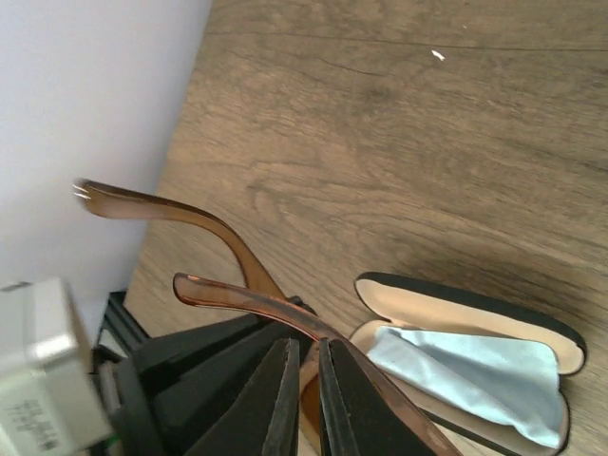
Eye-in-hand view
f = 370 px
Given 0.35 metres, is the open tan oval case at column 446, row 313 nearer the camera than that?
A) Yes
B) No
A)
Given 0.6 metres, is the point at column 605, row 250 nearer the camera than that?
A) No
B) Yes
B)
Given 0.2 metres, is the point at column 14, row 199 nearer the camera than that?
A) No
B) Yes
A)
